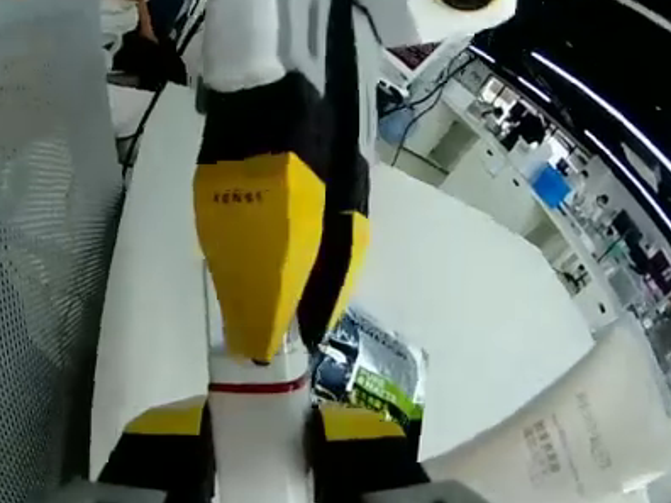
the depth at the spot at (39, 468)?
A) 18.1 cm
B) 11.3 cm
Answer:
B
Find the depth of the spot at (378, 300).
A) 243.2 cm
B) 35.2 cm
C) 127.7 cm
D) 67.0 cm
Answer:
B
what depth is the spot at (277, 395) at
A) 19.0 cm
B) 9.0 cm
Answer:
B
